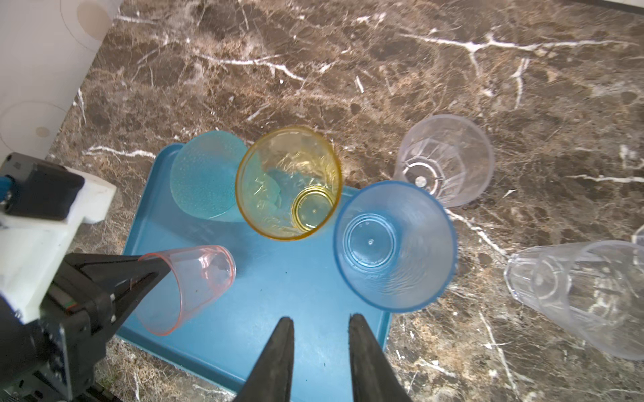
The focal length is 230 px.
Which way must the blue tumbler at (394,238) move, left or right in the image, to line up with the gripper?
left
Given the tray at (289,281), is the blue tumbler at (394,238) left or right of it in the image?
right
